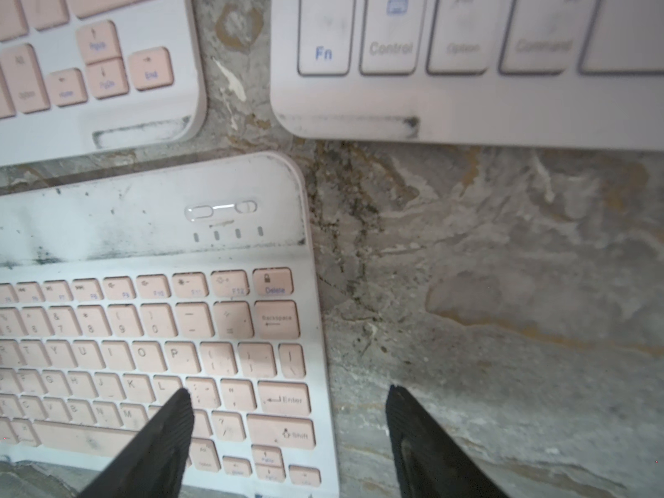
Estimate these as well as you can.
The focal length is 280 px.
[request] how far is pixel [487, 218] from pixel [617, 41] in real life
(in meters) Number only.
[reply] 0.044
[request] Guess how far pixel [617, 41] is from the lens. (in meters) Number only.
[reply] 0.074
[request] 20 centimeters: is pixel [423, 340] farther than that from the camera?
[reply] no
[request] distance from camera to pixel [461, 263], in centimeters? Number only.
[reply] 9.5
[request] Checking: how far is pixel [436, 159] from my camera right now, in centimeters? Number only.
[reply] 8.6
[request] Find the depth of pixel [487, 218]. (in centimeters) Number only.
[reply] 9.0
